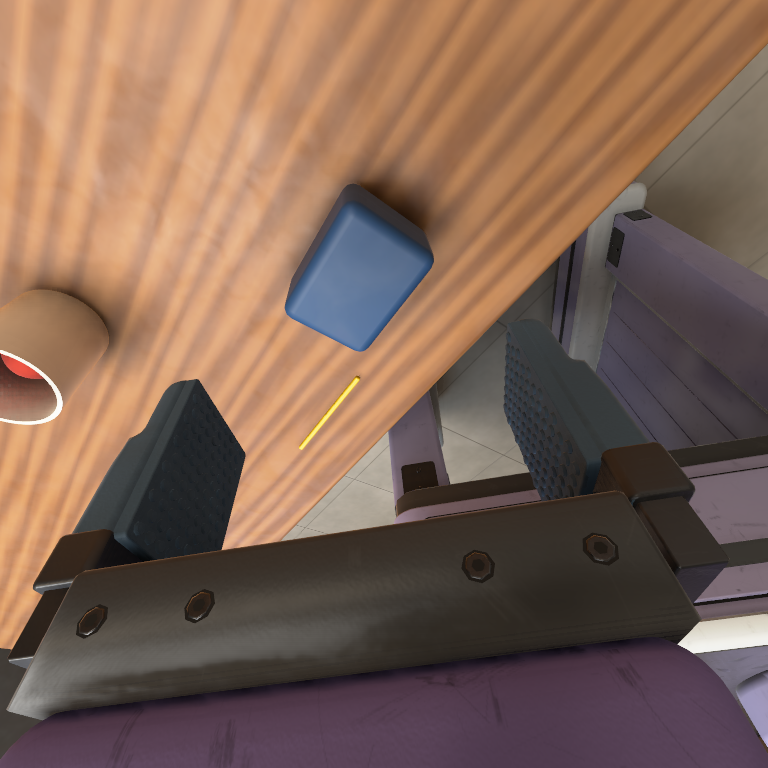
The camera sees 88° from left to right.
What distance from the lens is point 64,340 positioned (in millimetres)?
267

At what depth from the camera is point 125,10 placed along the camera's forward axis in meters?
0.20

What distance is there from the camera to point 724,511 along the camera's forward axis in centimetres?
30.4

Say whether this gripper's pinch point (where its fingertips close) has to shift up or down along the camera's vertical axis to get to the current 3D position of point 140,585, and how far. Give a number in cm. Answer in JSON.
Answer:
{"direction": "down", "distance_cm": 3.0}

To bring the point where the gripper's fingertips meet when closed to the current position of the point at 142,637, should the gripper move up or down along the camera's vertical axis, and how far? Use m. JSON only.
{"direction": "down", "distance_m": 0.034}

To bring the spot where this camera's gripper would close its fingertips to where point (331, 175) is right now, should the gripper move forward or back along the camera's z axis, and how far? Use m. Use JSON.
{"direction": "forward", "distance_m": 0.120}

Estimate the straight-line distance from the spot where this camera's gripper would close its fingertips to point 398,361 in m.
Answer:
0.22

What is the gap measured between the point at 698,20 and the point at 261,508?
0.55 metres

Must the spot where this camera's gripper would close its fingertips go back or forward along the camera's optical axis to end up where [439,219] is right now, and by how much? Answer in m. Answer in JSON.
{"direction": "forward", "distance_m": 0.142}

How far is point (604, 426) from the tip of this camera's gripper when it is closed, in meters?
0.07

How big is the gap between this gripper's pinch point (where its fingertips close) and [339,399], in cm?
24.3

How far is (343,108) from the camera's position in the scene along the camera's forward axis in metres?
0.23

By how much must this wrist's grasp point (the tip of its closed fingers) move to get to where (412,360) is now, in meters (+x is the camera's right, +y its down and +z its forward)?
(0.033, -0.025, 0.221)

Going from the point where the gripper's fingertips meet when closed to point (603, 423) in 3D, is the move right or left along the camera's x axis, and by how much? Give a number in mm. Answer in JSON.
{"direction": "right", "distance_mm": 53}

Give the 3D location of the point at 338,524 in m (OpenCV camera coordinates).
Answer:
(-0.221, 0.682, 1.917)

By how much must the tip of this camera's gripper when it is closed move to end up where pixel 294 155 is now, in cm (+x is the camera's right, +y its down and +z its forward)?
(-4.8, -14.4, 11.2)

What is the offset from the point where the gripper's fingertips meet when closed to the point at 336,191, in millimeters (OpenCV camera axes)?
(-24, -129, 126)

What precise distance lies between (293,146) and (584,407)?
23.6cm

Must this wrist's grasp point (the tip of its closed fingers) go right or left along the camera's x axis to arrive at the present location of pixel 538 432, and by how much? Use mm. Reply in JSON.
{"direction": "right", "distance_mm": 48}

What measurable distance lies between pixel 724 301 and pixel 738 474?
0.38 m
